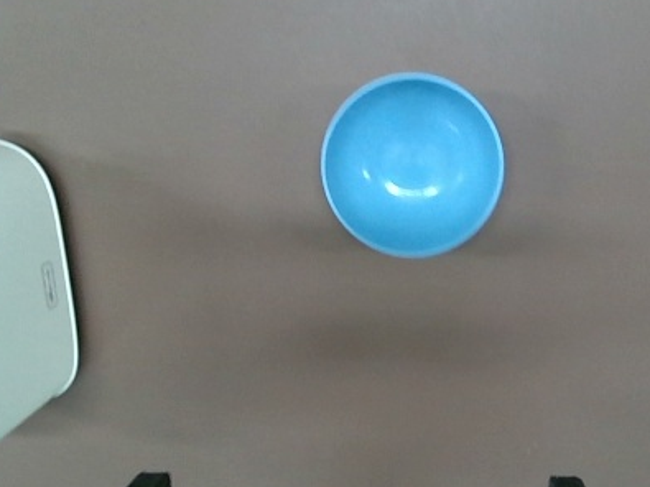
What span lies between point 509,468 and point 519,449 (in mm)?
21

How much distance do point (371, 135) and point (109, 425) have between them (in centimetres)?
36.8

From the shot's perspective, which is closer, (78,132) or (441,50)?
(441,50)

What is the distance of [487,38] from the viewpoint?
48.2cm

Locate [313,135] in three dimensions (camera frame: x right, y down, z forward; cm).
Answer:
(-0.8, -8.7, 52.3)

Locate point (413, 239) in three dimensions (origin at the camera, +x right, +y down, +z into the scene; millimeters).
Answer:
(70, -3, 496)

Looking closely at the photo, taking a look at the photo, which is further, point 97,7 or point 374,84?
point 97,7

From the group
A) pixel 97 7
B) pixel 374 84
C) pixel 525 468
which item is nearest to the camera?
pixel 374 84

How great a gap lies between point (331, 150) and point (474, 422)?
277mm

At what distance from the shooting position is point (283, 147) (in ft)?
1.735

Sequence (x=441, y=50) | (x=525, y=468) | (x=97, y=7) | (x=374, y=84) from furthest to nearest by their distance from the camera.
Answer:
1. (x=525, y=468)
2. (x=97, y=7)
3. (x=441, y=50)
4. (x=374, y=84)

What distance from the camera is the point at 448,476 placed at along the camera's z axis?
58.1 centimetres

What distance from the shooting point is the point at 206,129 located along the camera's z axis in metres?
0.535

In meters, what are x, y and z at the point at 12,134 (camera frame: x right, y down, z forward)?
(-0.257, -0.091, 0.562)

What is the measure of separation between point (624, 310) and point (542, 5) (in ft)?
0.851

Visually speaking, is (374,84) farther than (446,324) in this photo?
No

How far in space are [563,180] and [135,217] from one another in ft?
1.179

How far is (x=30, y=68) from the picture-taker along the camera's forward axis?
21.47 inches

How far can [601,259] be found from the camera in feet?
1.672

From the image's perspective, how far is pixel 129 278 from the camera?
579 millimetres

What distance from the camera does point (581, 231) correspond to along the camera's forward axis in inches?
19.94

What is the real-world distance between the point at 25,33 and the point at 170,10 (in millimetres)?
120

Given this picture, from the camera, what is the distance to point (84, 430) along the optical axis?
2.054ft
